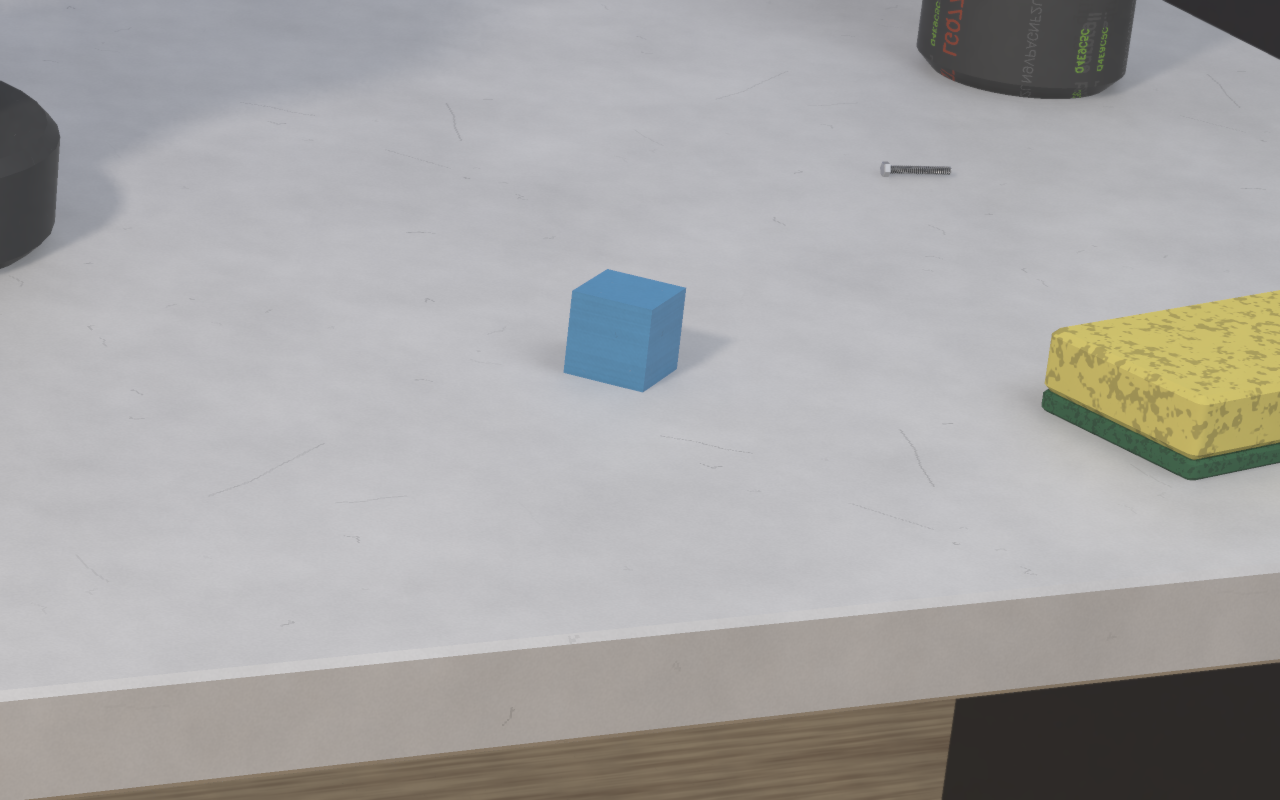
how much further is the point at [963, 67] than the sponge at [1176, 384] from the cam
A: 0.4 m
B: 0.2 m
C: 0.8 m
A
Does the camera see the bolt at [906, 169] from a shorter distance than the point at [1109, 329]?
A: Yes
B: No
B
The point at [233, 64] or the cube at [624, 330], farther from camera?
A: the cube at [624, 330]
B: the point at [233, 64]
B
I'd like the distance from the camera to the point at [978, 597].
A: 1.1 m
B: 5.4 m
C: 2.5 m
D: 0.5 m
A
I want to know how far the sponge at [1176, 384] is from the point at [1041, 83].
A: 0.2 m
B: 0.4 m
B
Farther one, the point at [331, 212] or the point at [1270, 91]?
A: the point at [331, 212]
B: the point at [1270, 91]
B
